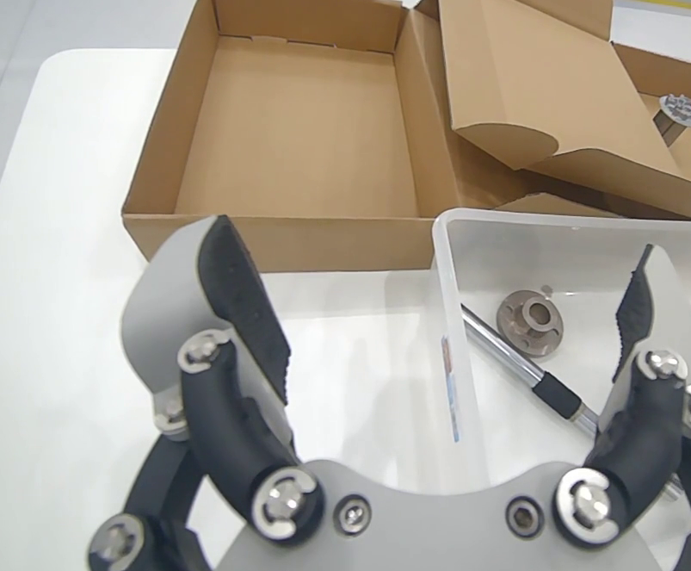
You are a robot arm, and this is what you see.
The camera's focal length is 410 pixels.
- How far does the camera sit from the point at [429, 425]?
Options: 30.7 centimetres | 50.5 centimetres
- 30.7 centimetres
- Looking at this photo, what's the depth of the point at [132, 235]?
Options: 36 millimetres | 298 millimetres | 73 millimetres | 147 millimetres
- 298 millimetres
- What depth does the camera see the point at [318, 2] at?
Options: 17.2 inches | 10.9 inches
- 17.2 inches
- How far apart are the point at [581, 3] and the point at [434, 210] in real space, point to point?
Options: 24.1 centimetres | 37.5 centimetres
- 37.5 centimetres
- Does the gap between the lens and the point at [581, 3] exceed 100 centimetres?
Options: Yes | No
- No
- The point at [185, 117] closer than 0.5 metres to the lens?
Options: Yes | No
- Yes
